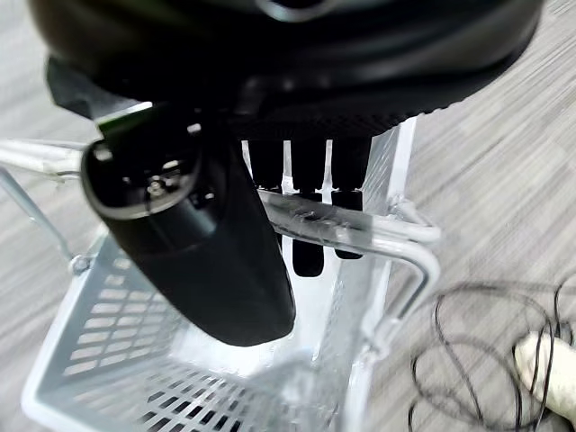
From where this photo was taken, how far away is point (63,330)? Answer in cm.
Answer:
About 25.0 centimeters.
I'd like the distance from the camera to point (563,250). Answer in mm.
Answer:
About 635 millimeters.
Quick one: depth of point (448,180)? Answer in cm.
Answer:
About 68.9 centimeters.
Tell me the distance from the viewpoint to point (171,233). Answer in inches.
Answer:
About 2.0 inches.
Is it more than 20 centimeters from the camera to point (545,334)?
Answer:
Yep.
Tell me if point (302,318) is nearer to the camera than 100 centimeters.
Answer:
Yep.
